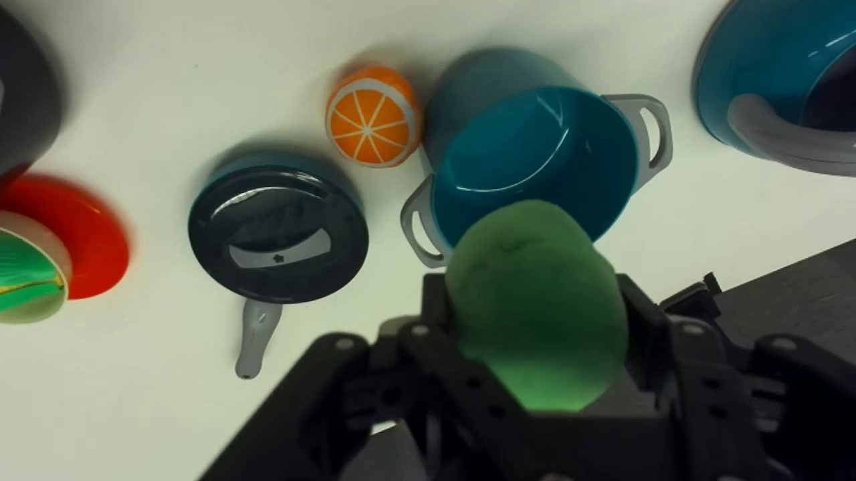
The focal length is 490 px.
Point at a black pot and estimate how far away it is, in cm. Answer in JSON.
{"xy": [24, 113], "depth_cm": 22.7}
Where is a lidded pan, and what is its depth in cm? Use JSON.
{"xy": [280, 228], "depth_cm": 30.6}
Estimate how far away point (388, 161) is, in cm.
27.6
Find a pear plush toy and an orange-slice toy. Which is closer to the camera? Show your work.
Pear plush toy: at (535, 300), depth ≈ 14.1 cm
Orange-slice toy: at (371, 120), depth ≈ 26.0 cm
Depths: 14.1 < 26.0
Closer: pear plush toy
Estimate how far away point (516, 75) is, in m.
0.25
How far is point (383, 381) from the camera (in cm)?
11.6
